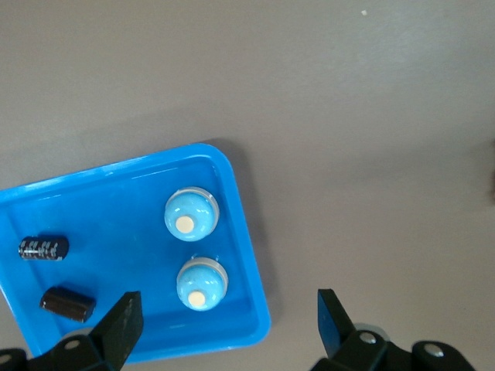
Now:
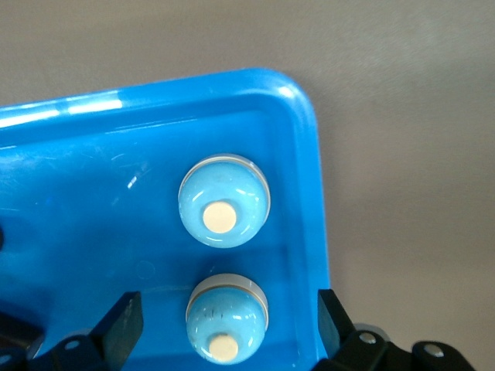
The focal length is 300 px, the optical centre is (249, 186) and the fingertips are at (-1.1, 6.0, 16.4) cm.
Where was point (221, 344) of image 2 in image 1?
[195, 296]
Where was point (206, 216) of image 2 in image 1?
[177, 224]
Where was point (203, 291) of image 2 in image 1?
[186, 268]
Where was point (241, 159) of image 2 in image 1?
[198, 190]
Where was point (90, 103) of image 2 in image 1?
[112, 168]
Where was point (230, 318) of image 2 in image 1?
[199, 282]
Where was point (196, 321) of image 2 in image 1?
[182, 285]
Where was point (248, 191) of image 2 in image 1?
[201, 208]
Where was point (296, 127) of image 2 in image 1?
[221, 172]
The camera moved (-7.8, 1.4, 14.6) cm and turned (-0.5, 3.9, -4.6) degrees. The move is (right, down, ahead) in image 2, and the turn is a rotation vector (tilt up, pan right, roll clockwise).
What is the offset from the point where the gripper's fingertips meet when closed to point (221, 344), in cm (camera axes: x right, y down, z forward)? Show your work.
Same point in image 1: (195, 296)
Lens distortion: small
With the camera's turn undone = (195, 296) rotated by (0.5, -3.9, 4.6) degrees = (165, 289)
Disparity in x = 165 - 221 = -56 px
Pixels from centre = 165 - 249 = -84 px
Depth = (focal length * move right - pixels from centre * move ahead) / disparity = (300 * (-7.8) - (-84) * 14.6) / (-56) = (-2340 - (-1226.4)) / (-56) = -1113.6 / (-56) = 19.9 cm
Right of the camera = (x - centre x) * depth / focal length = (221 - 249) * 19.9 / 300 = -1.9 cm
Down from the camera = (y - centre y) * depth / focal length = (344 - 186) * 19.9 / 300 = 10.5 cm
Offset = (right, down, depth) - fingertips = (-1.9, 10.5, 19.9) - (-1.1, 6.0, 16.4) = (-0.8, 4.5, 3.5) cm
Would the fingertips close on that exact spot? no
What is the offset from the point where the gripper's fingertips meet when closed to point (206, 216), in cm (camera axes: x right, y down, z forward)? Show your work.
Same point in image 1: (177, 224)
Lens distortion: small
With the camera's turn undone = (177, 224) rotated by (0.5, -3.9, 4.6) degrees = (152, 215)
Disparity in x = 152 - 206 = -54 px
Pixels from centre = 152 - 249 = -97 px
Depth = (focal length * move right - pixels from centre * move ahead) / disparity = (300 * (-7.8) - (-97) * 14.6) / (-54) = (-2340 - (-1416.2)) / (-54) = -923.8 / (-54) = 17.1 cm
Right of the camera = (x - centre x) * depth / focal length = (206 - 249) * 17.1 / 300 = -2.5 cm
Down from the camera = (y - centre y) * depth / focal length = (216 - 186) * 17.1 / 300 = 1.7 cm
Offset = (right, down, depth) - fingertips = (-2.5, 1.7, 17.1) - (-1.1, 6.0, 16.4) = (-1.4, -4.3, 0.7) cm
Would the fingertips close on that exact spot? no
